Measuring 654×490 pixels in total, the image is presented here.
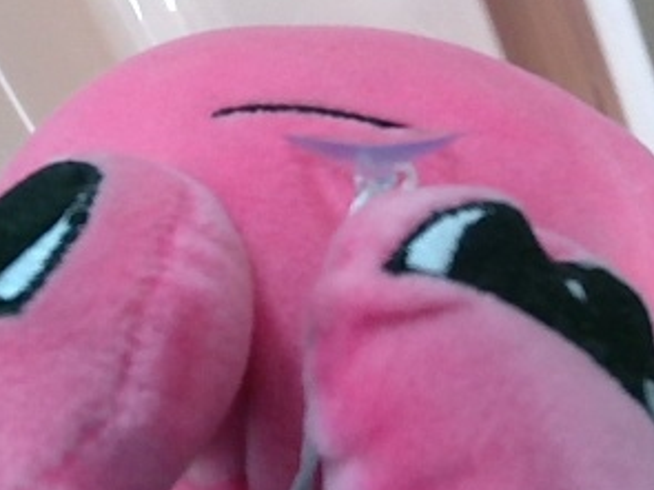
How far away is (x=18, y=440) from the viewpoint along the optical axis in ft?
0.282

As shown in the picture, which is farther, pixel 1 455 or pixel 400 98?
pixel 400 98

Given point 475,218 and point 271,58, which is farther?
point 271,58

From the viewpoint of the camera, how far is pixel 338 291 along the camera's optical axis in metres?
0.097

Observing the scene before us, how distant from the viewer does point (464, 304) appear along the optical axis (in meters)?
0.091

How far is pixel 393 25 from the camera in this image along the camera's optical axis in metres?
0.404

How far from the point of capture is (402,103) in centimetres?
13.9

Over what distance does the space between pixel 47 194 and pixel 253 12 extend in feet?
1.053

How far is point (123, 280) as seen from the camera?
3.94 inches

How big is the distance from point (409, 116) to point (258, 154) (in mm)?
26

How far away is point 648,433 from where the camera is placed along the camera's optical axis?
0.278ft

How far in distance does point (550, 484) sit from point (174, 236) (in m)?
0.054

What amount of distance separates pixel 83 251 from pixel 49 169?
0.019m

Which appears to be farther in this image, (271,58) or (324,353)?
(271,58)

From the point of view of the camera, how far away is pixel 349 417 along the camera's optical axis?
9.1 cm

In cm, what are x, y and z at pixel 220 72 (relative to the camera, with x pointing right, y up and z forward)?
(-1.8, 2.9, 14.4)

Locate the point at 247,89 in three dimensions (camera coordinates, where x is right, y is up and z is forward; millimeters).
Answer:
(-13, 25, 140)

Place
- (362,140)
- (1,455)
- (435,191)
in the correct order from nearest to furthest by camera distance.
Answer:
1. (1,455)
2. (435,191)
3. (362,140)

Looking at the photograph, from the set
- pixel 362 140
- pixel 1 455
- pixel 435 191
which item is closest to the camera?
pixel 1 455

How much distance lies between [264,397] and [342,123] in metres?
0.044

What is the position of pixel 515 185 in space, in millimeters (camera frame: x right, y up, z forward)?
(31, 10, 137)

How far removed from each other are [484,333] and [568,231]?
5.8cm

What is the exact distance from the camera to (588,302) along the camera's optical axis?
0.095 metres
